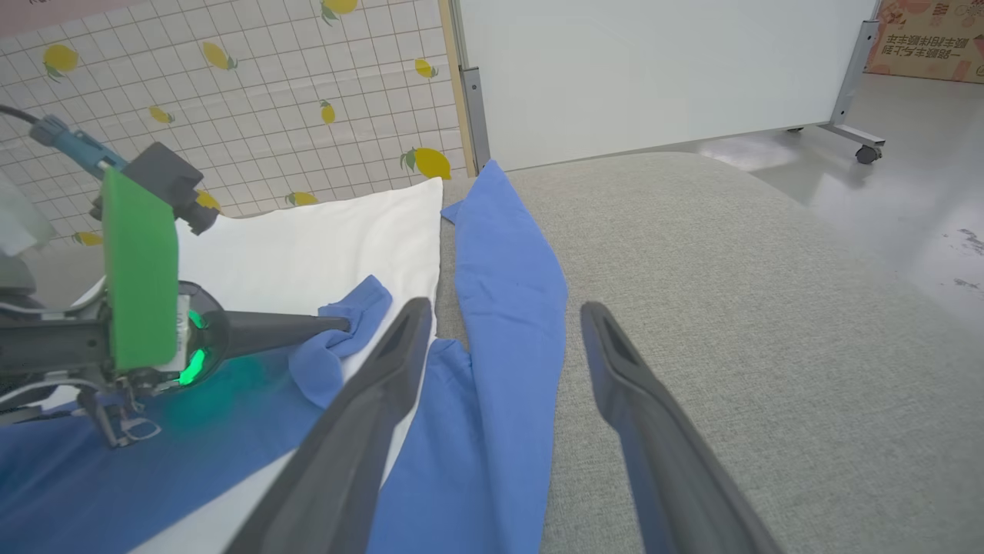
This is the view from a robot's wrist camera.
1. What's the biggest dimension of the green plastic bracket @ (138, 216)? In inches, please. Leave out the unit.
2.9
